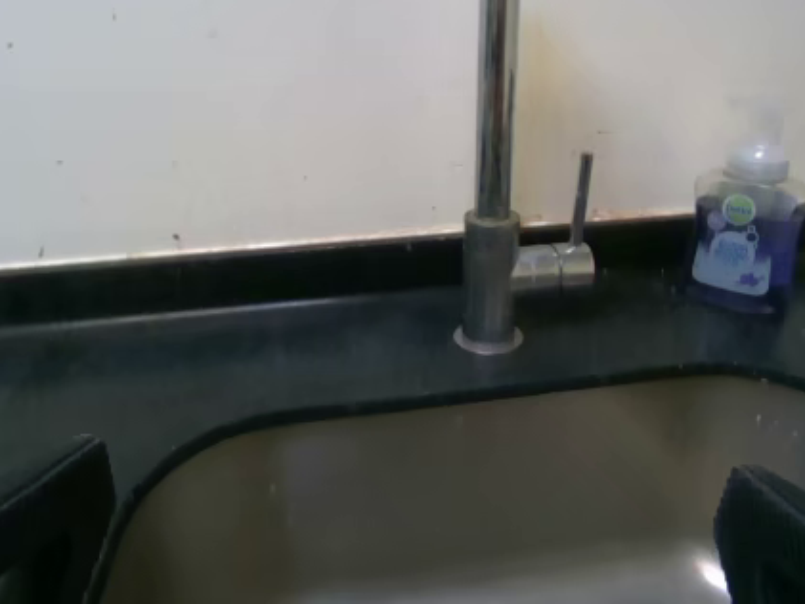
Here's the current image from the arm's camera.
Measure the sideways offset of the soap bottle at x=752, y=239 from the jaws. I need it in inches. Round it. Just the number. Use signs: + is right. Answer: 10
How far does the TCP still need to travel forward to reach the level of the soap bottle at x=752, y=239 in inches? Round it. Just the number. Answer: 14
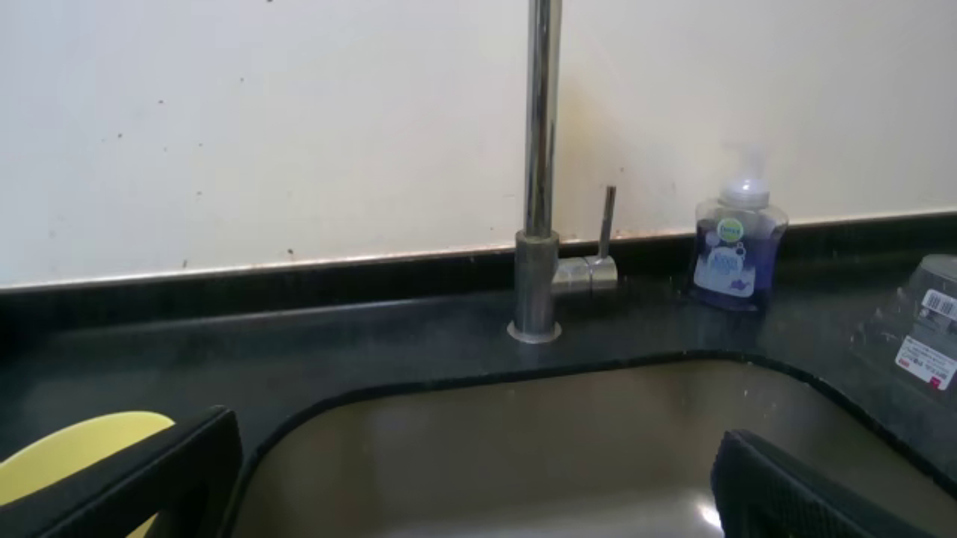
Measure the sideways offset of the soap bottle at x=739, y=245 from the jaws. I need it in inches. Round it. Just the number. Positive means right. Answer: 9
How far does the TCP still need to travel forward to reach the level of the soap bottle at x=739, y=245 in inches? Round it. Just the number. Answer: 14
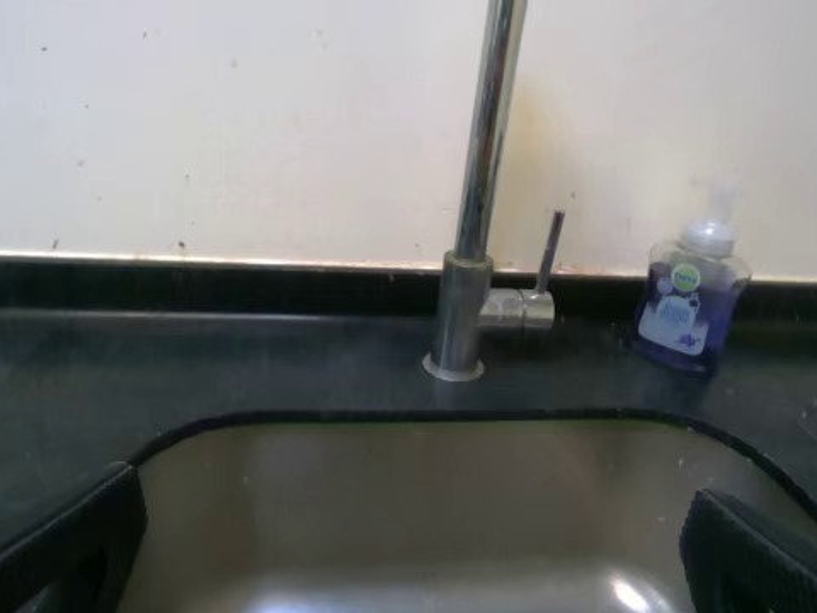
Measure the sideways offset of the blue soap bottle at x=688, y=297 from the jaws. I need it in inches. Round it. Just the number. Count right as positive. Answer: 9
How far does the TCP still need to travel forward to reach the level of the sink basin at x=433, y=496 in inches? Round it. Just the number. Answer: 8
